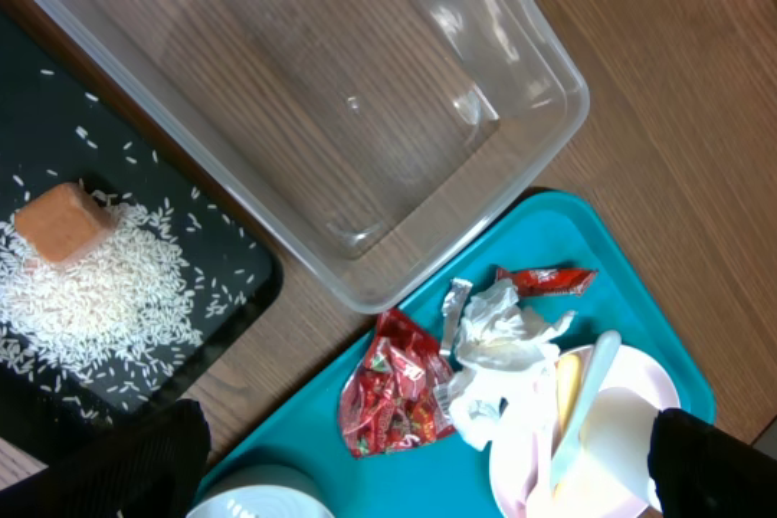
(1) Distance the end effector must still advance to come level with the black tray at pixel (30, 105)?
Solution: Approx. 0.219 m
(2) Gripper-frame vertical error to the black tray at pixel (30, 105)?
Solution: Up by 0.034 m
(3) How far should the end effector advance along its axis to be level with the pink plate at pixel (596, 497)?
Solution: Approx. 0.215 m
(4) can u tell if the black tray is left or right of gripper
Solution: Left
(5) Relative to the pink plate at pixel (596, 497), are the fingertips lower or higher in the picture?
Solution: Higher
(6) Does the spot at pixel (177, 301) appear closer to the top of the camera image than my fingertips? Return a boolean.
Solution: True
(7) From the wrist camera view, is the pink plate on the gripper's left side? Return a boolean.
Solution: False
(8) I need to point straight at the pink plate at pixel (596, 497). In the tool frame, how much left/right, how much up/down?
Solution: Right by 0.152 m, then down by 0.308 m
